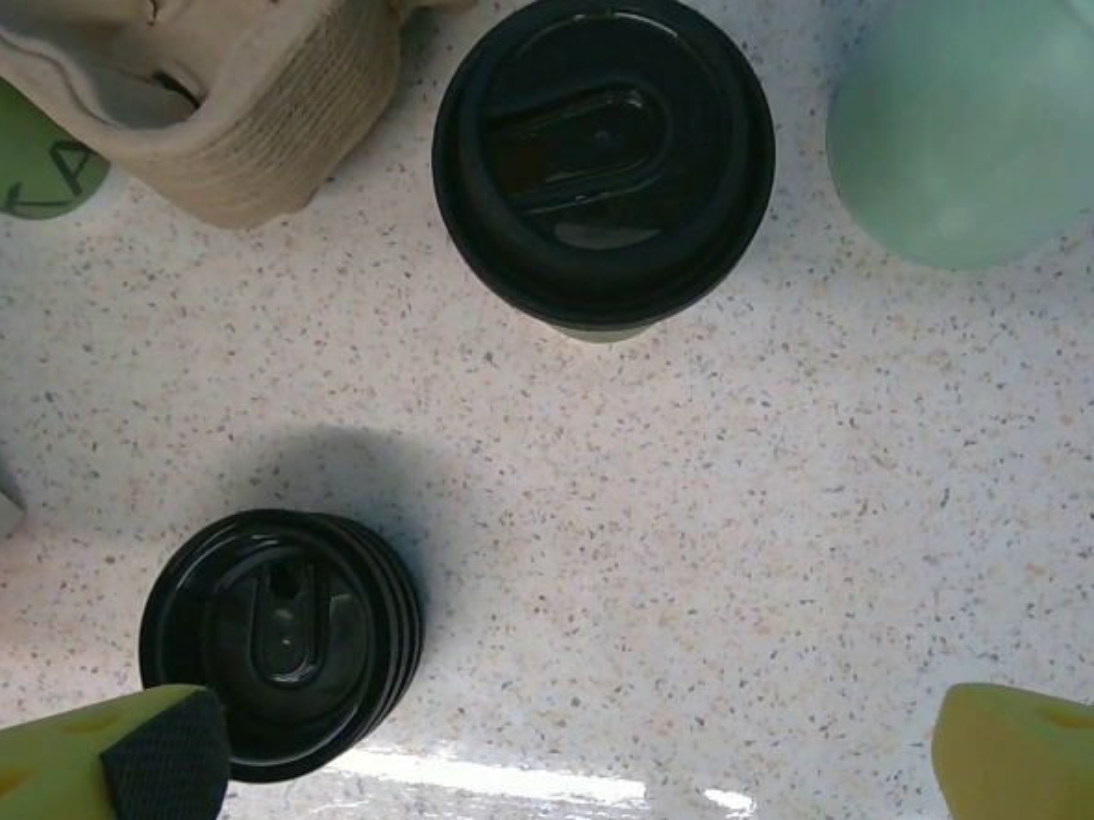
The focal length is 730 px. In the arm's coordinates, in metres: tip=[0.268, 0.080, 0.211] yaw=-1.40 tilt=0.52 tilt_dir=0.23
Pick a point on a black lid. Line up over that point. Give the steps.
Black lid: at (604, 139)
Spot straight below the gripper: (590, 568)
Gap right in the image ≈ 0.006 m
Gap up in the image ≈ 0.117 m
Image right, in the arm's axes = (cos(yaw), sin(yaw)) = (cos(-1.40), sin(-1.40)) = (0.170, -0.985)
Image up, in the arm's axes = (-sin(yaw), cos(yaw)) = (0.985, 0.170)
Move = gap right × image right + gap up × image up = 0.006 × (0.170, -0.985) + 0.117 × (0.985, 0.170) = (0.116, 0.014) m
Goal = tip + move = (0.268, 0.080) + (0.116, 0.014) = (0.384, 0.094) m
Length of the move = √(0.116² + 0.014²) = 0.117 m
Already lined up (within 0.02 m)? 0.117 ≥ 0.02, so no
